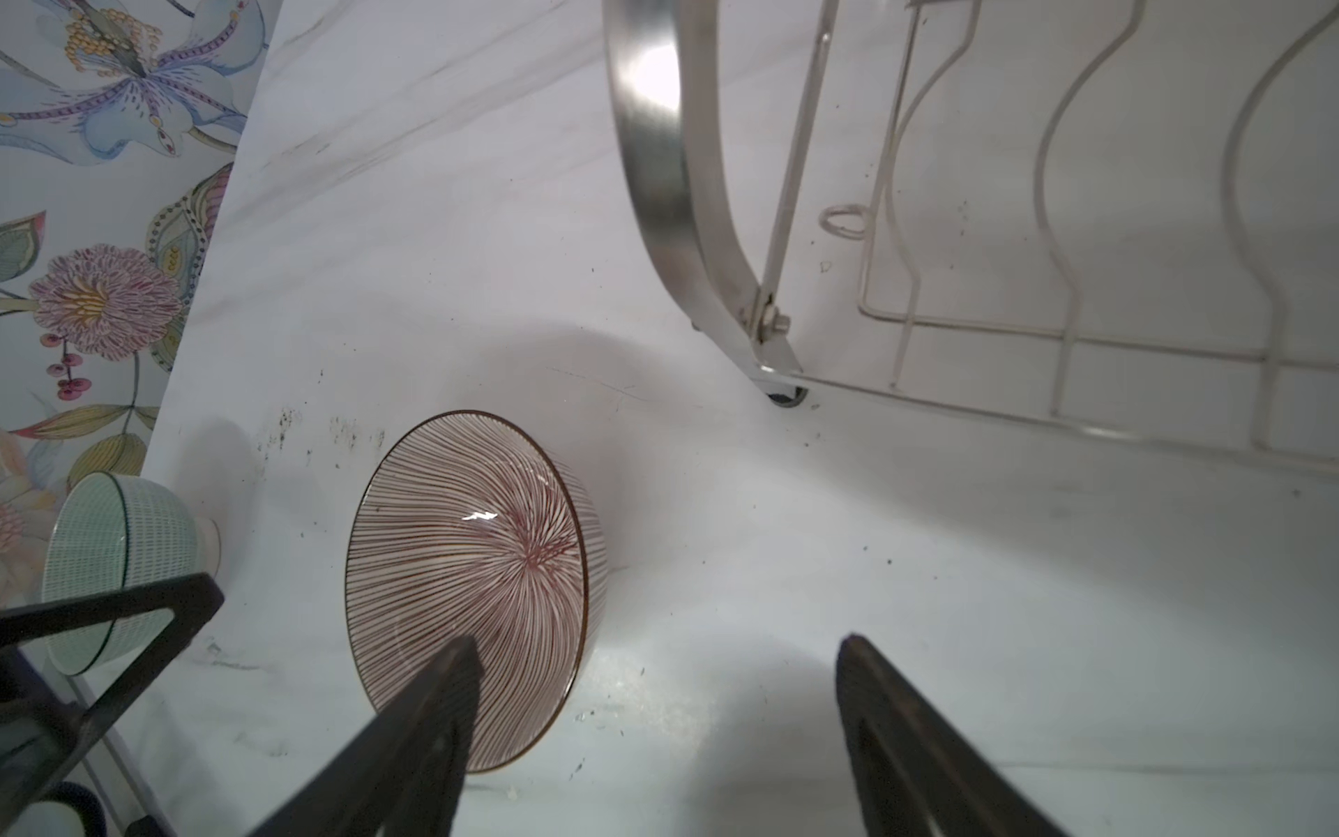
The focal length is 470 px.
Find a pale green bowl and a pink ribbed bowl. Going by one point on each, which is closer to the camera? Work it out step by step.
Pale green bowl: pixel (109, 559), depth ≈ 26.8 cm
Pink ribbed bowl: pixel (472, 580), depth ≈ 21.7 cm
Compare the depths: 21.7 < 26.8
Answer: pink ribbed bowl
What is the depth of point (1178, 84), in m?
0.148
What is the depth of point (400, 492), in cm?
20.0
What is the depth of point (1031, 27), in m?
0.167
